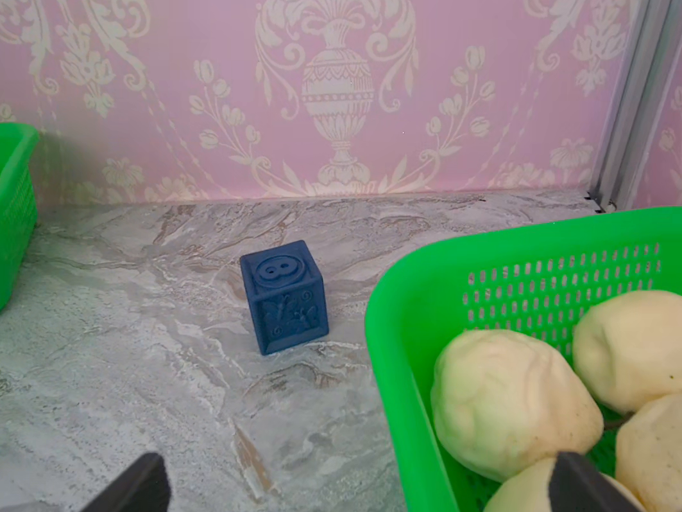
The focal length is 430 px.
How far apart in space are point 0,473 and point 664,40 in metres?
0.633

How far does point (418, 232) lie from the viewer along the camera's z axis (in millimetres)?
445

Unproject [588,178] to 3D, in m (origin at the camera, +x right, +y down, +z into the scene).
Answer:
(0.309, -0.091, 0.524)

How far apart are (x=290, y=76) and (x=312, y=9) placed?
69 millimetres

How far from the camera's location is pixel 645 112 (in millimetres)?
446

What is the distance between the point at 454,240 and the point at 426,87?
0.886ft

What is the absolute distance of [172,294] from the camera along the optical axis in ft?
1.301

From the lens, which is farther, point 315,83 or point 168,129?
point 168,129

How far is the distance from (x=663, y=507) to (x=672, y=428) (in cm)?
3.2

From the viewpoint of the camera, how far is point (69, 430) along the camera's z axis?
296 millimetres

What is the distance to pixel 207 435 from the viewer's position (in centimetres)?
28.4

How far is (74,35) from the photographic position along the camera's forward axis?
1.502 feet

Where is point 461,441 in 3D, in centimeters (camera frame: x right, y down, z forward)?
(6.2, 8.8, 22.4)

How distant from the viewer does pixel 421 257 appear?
0.252 m

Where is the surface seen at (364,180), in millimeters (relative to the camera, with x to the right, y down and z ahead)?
(30, -90, 538)

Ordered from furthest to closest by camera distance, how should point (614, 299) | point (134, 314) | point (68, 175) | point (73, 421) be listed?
point (68, 175) → point (134, 314) → point (73, 421) → point (614, 299)

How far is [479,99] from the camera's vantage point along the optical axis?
0.476 meters

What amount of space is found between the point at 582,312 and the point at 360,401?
0.155 meters

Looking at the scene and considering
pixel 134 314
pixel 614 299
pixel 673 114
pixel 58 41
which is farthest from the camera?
pixel 58 41

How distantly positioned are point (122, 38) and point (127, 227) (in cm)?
19.0

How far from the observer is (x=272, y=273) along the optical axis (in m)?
0.324

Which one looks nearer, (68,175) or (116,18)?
(116,18)

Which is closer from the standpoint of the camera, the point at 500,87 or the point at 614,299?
the point at 614,299
